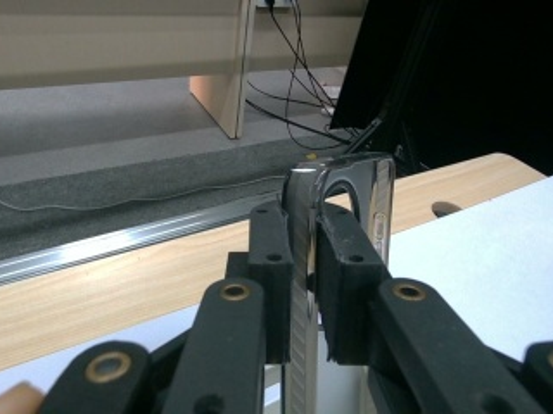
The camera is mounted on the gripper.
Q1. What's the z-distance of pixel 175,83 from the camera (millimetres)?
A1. 2203mm

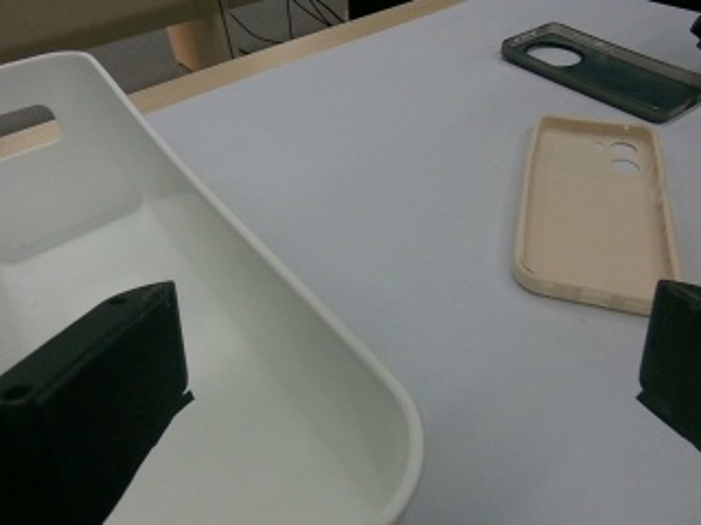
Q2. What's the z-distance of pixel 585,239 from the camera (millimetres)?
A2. 261mm

